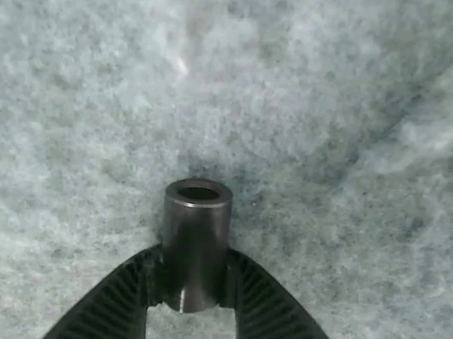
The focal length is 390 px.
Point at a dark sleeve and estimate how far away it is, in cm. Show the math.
Pixel: (195, 238)
Edge pixels: (188, 312), (200, 178)
Size in the image = √((200 - 188)² + (312 - 178)²) = 135 px
Physical size ≈ 3.9 cm
Depth = focal length × physical size / size in the image = 390 × 3.9 / 135 = 11.3 cm
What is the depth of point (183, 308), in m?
0.112
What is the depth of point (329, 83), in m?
0.111
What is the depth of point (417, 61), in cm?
11.0
